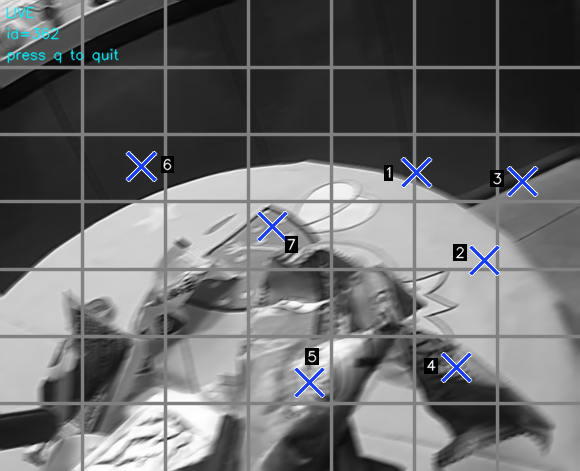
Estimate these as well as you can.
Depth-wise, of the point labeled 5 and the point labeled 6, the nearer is the point labeled 5.
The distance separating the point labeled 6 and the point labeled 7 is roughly 57.5 centimeters.
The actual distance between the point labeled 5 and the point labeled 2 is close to 24.8 centimeters.
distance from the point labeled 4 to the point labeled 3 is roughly 140.6 centimeters
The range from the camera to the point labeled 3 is 133.3 centimeters.
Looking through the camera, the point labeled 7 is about 41.3 centimeters away.
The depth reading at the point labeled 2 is 30.9 centimeters.
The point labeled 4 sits 12.0 centimeters from the camera.
